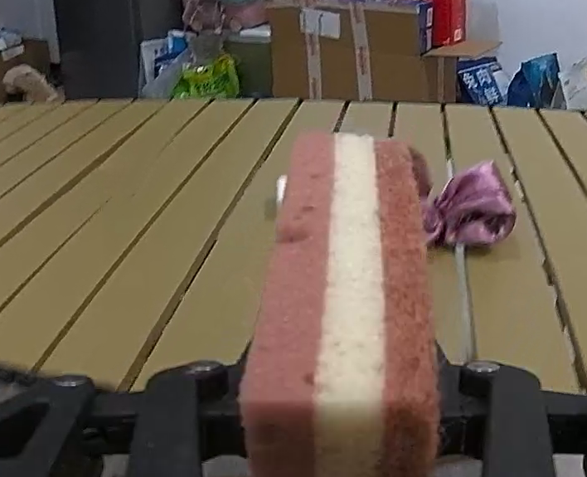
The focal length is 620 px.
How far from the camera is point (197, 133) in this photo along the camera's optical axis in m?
0.676

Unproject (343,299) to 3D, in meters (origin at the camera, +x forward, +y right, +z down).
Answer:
(0.100, 0.008, 0.010)

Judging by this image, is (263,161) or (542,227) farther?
(263,161)

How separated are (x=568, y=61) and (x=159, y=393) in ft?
7.095

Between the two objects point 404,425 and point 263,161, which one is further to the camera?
point 263,161

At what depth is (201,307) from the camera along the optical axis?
1.232 feet

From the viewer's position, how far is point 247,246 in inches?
17.38

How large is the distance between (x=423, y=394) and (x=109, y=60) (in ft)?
8.316

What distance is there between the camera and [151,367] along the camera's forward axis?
0.324 m

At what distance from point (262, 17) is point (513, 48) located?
0.945 meters

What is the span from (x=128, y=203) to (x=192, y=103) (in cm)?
30.8

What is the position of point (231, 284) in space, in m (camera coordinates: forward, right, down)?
(0.397, -0.040, 0.030)

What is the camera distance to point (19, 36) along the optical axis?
2960 millimetres

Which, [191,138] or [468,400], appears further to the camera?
[191,138]

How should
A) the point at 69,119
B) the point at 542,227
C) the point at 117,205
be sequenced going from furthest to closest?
1. the point at 69,119
2. the point at 117,205
3. the point at 542,227

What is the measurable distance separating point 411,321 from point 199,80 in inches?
82.77

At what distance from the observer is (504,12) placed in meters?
1.974

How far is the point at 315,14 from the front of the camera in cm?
170.5

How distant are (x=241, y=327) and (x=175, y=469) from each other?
0.286 m

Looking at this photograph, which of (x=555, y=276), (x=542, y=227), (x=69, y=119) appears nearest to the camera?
(x=555, y=276)

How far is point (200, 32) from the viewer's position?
2290 mm

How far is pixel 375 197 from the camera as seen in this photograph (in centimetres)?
12.6

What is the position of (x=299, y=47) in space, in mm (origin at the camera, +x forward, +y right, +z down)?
(1789, 14, -569)
